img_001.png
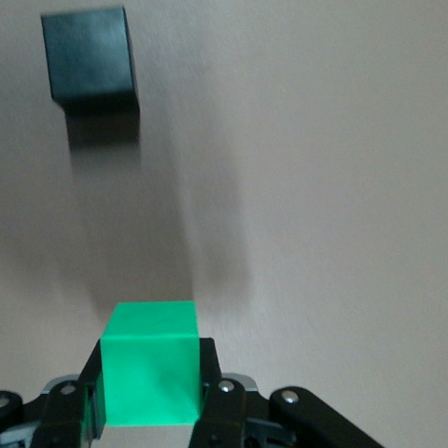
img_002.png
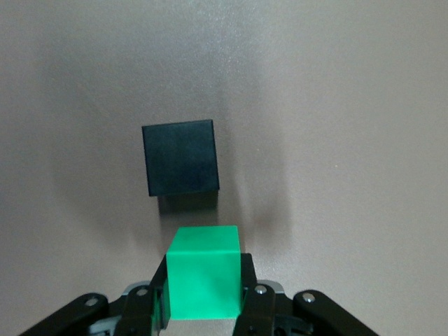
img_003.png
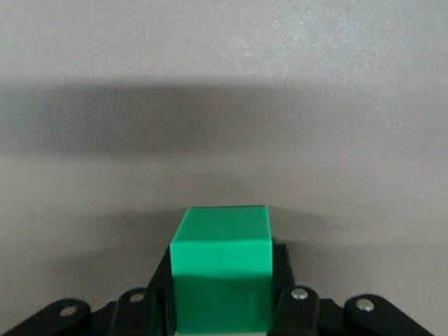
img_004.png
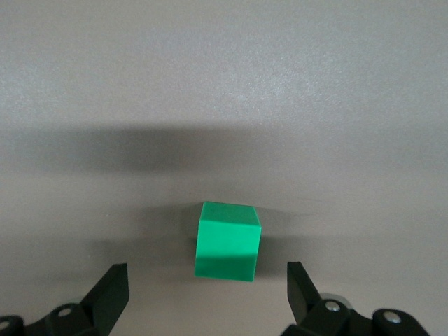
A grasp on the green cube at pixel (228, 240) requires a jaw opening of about 3.3 cm.
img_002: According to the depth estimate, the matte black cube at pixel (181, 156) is 12.5 cm from the camera.
